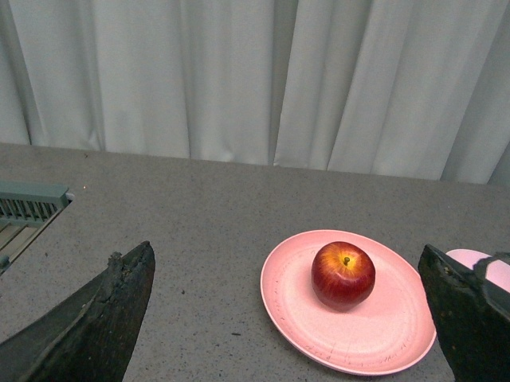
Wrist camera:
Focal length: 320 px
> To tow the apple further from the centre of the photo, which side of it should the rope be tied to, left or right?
right
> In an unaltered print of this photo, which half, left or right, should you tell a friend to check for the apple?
right
